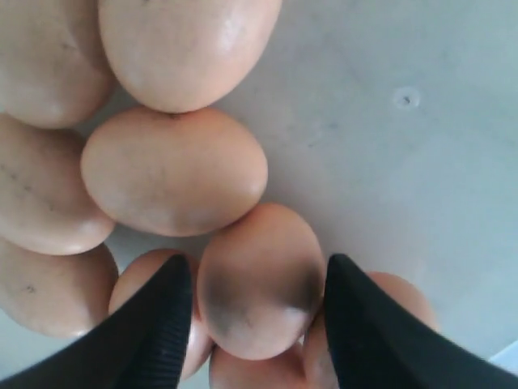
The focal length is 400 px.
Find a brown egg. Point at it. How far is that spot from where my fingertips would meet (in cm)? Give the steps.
Where the fingertips would meet: at (256, 283), depth ≈ 12.0 cm
Brown egg: at (179, 174), depth ≈ 10.5 cm
Forward = object depth - fingertip depth = 10.5 - 12.0 = -1.5 cm
Right of the fingertips ≈ -2.0 cm
Down from the fingertips ≈ -3.3 cm
Straight-line distance = √(forward² + right² + down²) = √((-1.5)² + (-2.0)² + (-3.3)²) = 4.1 cm
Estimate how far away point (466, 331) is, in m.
0.17
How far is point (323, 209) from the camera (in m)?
0.15
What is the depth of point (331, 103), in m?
0.13
